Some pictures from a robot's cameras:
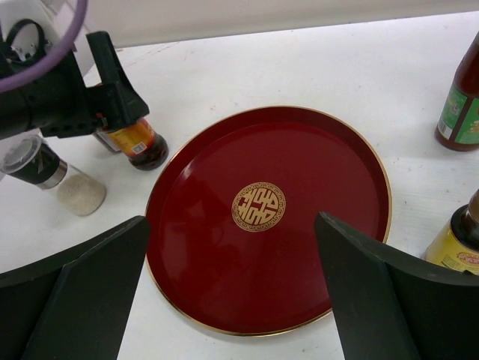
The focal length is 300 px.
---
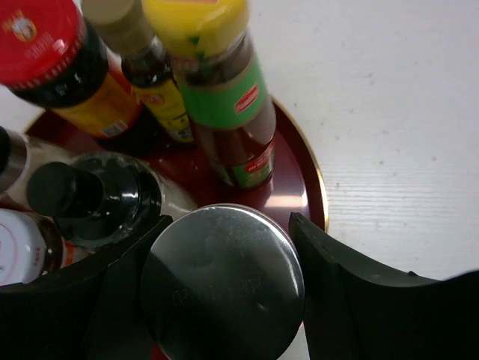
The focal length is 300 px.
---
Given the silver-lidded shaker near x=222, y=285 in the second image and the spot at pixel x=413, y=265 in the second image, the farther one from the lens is the spot at pixel x=413, y=265 in the second image.
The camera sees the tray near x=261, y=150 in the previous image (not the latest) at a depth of 419 millimetres.
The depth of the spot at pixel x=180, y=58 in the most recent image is 99 millimetres.
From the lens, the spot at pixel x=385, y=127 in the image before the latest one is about 381 millimetres away.
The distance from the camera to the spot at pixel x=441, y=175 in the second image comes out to 254 millimetres.
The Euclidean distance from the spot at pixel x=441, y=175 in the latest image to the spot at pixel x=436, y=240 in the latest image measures 56 millimetres.
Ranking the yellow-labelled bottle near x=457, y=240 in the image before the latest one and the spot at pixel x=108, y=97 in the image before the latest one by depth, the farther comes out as the spot at pixel x=108, y=97 in the image before the latest one.
